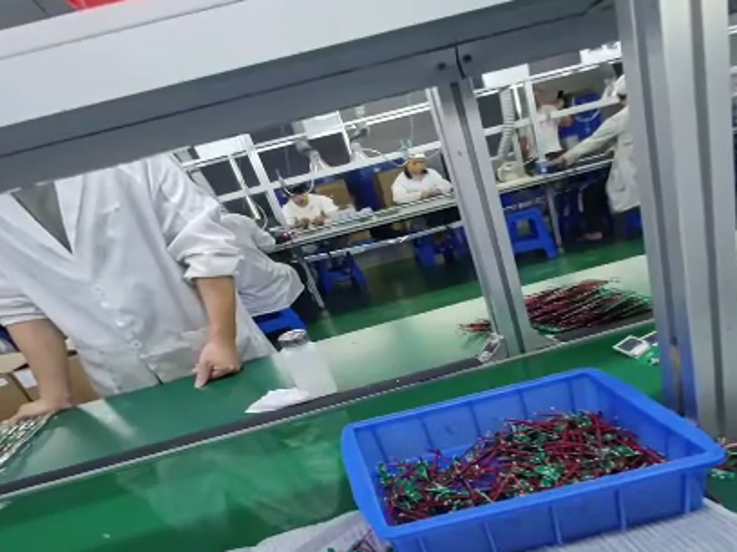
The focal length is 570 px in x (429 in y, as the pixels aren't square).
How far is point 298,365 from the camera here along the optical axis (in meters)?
0.774

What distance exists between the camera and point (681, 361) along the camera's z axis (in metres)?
0.436

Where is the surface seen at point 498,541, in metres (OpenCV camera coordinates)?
(0.092, 0.242, 0.358)

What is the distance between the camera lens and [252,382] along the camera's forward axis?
1.016 m

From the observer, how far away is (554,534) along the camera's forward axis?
0.363 meters

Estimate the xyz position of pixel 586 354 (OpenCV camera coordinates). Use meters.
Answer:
(0.294, 0.143, 0.772)

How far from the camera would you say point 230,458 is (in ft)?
3.653

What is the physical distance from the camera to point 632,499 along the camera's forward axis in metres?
0.364

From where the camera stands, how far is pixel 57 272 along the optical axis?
3.310 feet

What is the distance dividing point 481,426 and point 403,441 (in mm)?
75

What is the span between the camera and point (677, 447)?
15.75 inches

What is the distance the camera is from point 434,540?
0.353m

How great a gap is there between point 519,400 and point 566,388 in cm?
4.6

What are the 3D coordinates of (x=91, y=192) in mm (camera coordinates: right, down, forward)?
(-456, -176, 982)
